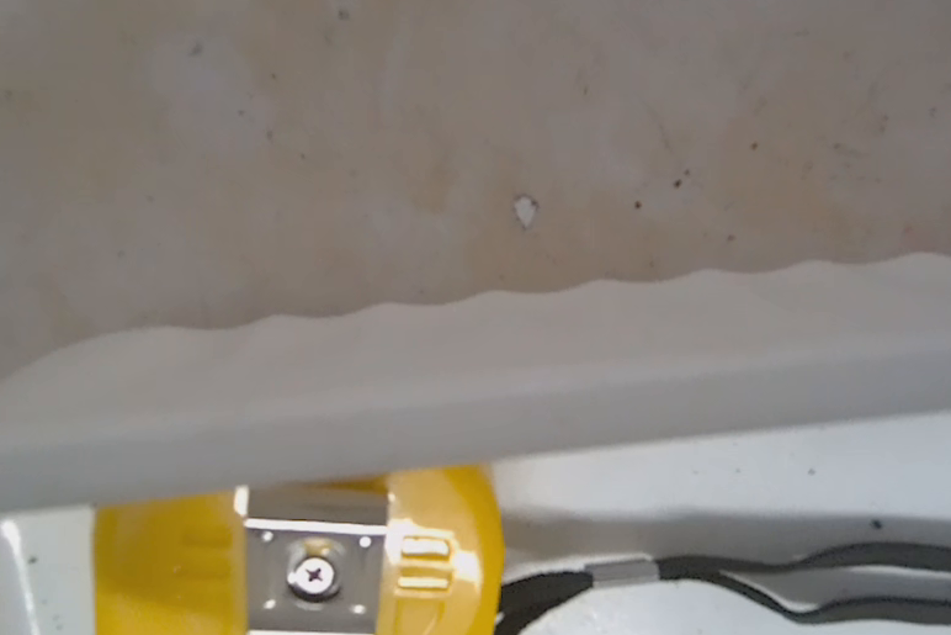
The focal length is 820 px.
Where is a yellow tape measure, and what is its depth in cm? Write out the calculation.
Pixel: (288, 608)
Opposite edges: (97, 628), (497, 589)
Size in pixels = √((497 - 97)² + (628 - 589)²) = 402 px
Real size ≈ 5.4 cm
Depth = focal length × real size / size in pixels = 820 × 5.4 / 402 = 11.0 cm
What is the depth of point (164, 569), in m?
0.108
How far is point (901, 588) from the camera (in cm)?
14.3
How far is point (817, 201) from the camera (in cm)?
12.3
